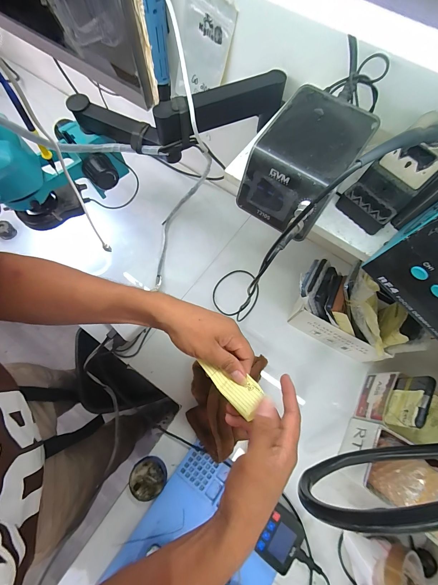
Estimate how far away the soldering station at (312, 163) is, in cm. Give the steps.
Edge pixels: (344, 101), (252, 216)
Actual span ≈ 15.7 cm
Span in pixels = √((344 − 252)² + (216 − 101)²) = 147 px
Focal length ≈ 250 px
Distance from the camera = focal length × actual span ÷ span in pixels = 250 × 15.7 ÷ 147 = 26.7 cm
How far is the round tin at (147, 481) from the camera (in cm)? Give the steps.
Edge pixels: (147, 455), (147, 501)
Actual span ≈ 8.0 cm
Span in pixels = 501 − 455 = 46 px
Distance from the camera = focal length × actual span ÷ span in pixels = 250 × 8.0 ÷ 46 = 43.5 cm
